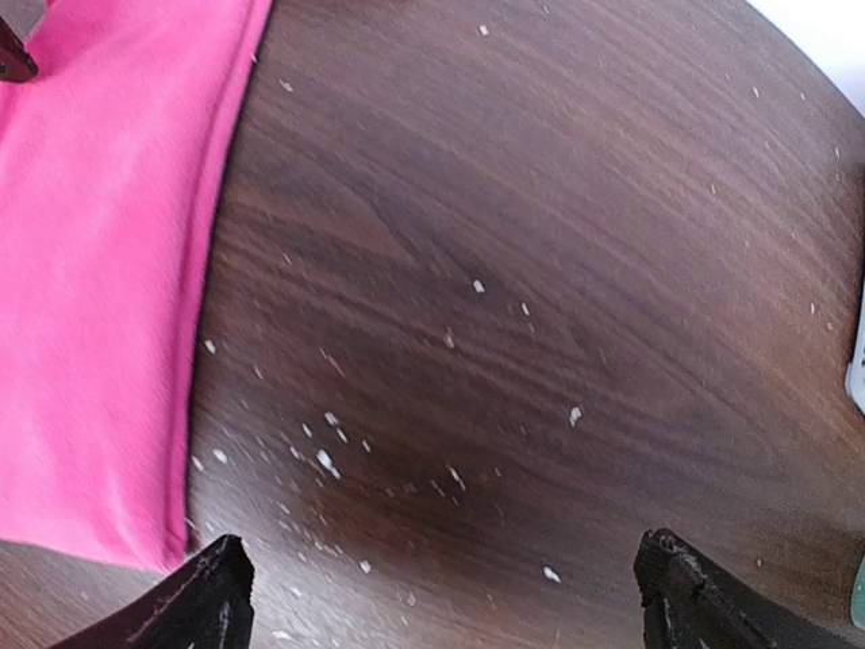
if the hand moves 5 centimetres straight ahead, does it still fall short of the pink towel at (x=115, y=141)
Yes

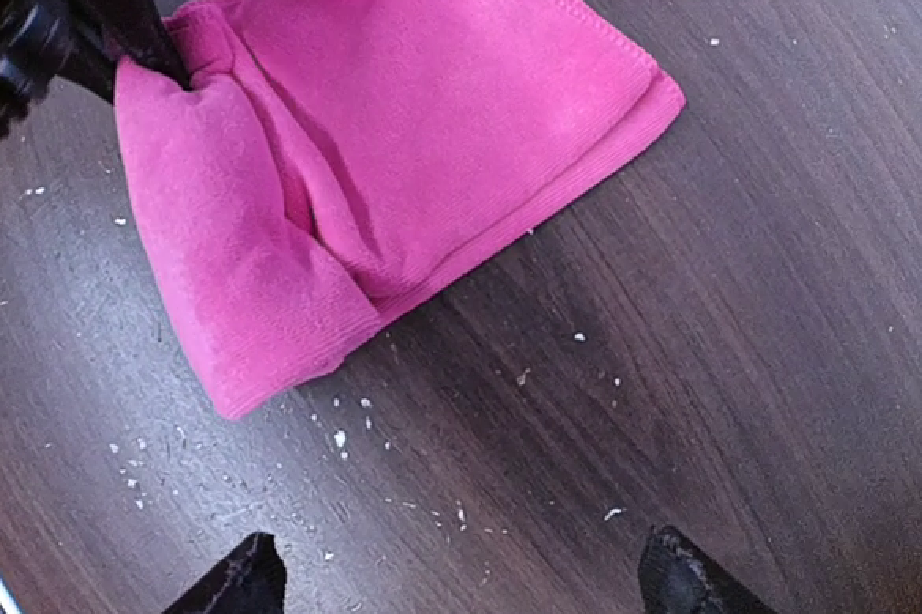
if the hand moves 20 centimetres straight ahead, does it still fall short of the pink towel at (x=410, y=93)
No

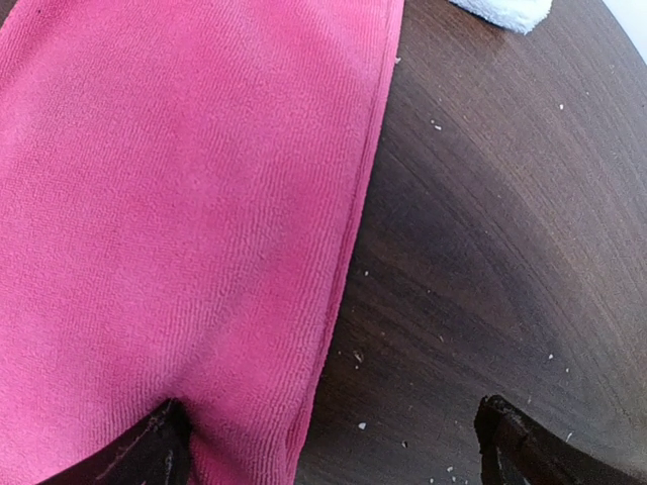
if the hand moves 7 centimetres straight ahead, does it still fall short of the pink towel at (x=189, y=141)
No

